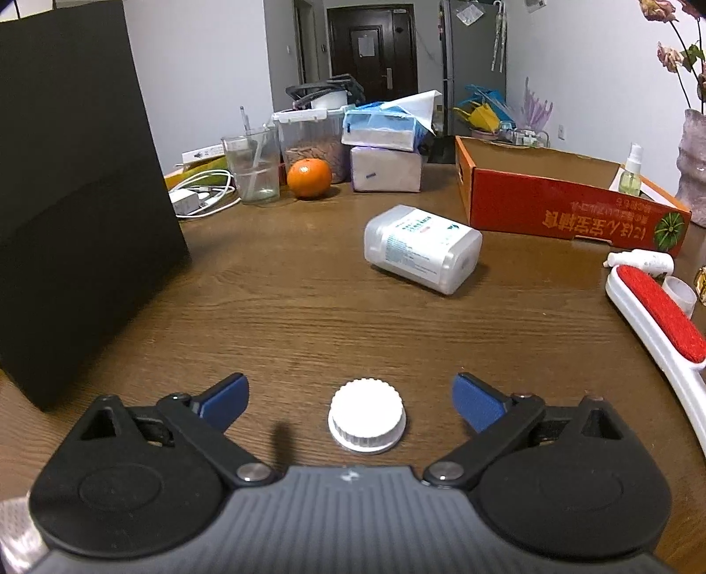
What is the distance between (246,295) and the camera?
273 mm

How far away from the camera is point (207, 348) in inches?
8.76

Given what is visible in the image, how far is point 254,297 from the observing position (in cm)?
26.9

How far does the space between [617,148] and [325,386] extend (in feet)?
4.98

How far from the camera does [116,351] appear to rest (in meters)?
0.22

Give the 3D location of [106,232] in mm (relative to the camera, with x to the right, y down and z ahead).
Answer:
(-222, -56, 233)

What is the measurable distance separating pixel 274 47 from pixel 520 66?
78.83 inches

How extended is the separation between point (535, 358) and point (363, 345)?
117mm

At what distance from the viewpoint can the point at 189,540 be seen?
37 millimetres

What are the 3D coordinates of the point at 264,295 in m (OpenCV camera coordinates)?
(-0.073, 0.001, 0.272)

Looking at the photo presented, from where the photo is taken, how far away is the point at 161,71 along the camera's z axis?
81.55 inches

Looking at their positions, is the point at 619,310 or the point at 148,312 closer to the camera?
the point at 619,310

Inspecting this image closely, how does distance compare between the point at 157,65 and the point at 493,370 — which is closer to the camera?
the point at 493,370

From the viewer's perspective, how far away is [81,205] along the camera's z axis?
202 mm

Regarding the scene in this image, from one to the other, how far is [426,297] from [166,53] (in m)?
3.21

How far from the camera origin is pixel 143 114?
0.25m

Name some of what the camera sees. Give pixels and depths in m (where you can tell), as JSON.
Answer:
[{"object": "white ribbed cap", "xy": [366, 421], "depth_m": 0.152}, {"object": "clear box", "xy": [422, 247]}, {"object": "glass", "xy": [251, 169]}, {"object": "black bag", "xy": [75, 185]}]

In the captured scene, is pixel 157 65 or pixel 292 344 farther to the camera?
pixel 157 65
